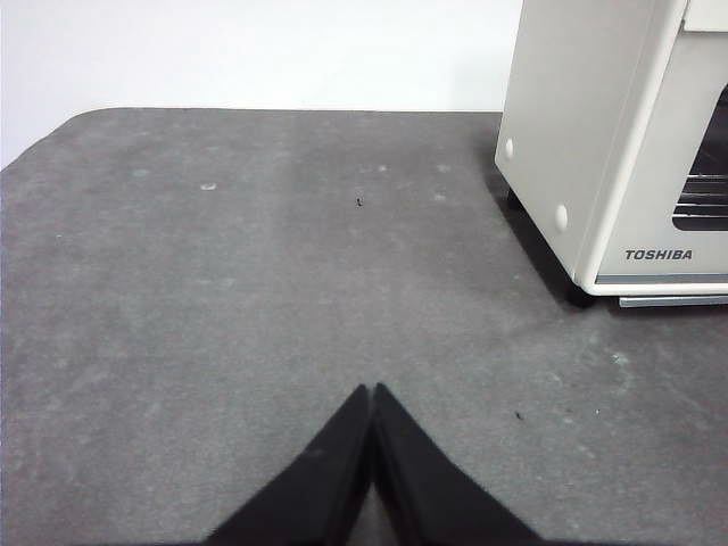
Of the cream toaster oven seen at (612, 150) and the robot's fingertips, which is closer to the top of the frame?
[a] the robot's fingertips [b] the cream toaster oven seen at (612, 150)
[b]
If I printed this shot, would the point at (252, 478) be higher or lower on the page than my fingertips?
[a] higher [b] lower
[b]
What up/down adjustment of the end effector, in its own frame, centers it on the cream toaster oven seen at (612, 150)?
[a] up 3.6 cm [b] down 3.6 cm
[a]
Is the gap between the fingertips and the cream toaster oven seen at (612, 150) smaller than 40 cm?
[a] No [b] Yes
[b]
